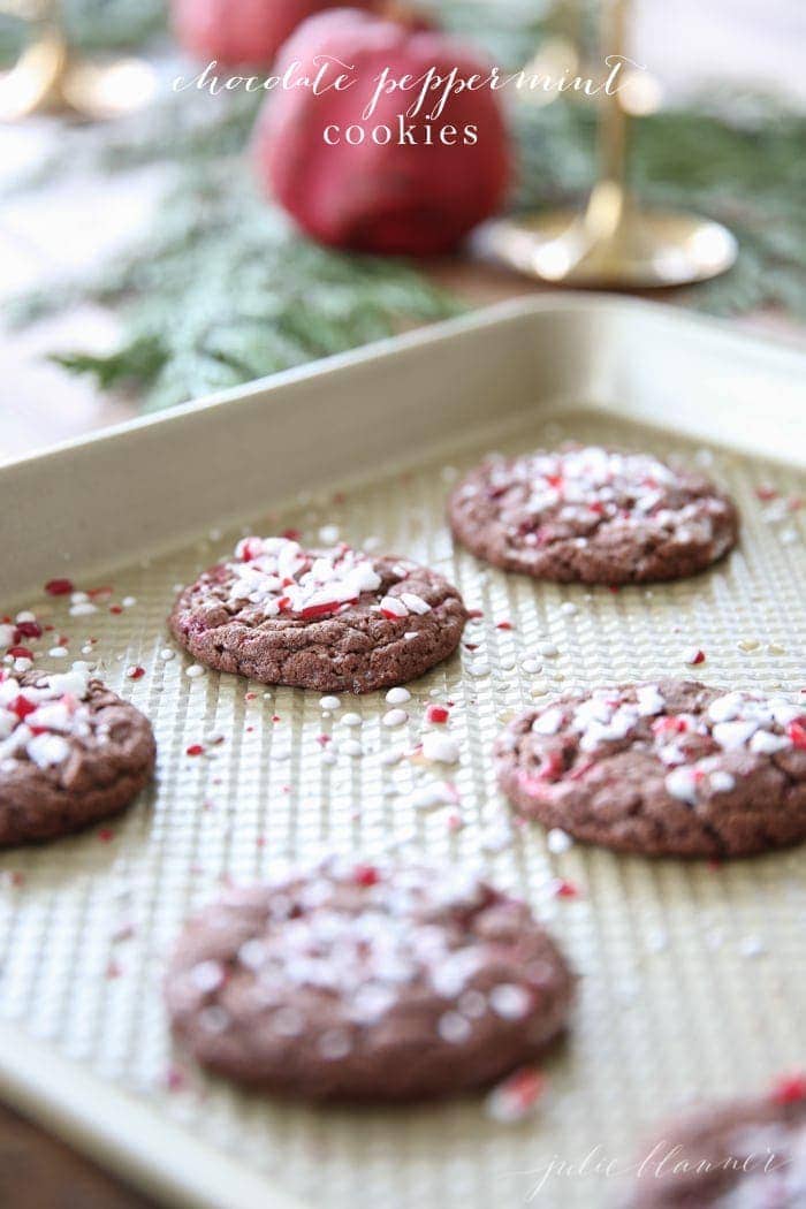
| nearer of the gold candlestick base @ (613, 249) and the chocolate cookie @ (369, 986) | chocolate cookie |
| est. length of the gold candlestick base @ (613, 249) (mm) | 80 |
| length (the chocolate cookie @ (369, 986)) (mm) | 80 |
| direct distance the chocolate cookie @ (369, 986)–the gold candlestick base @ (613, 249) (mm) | 331 |
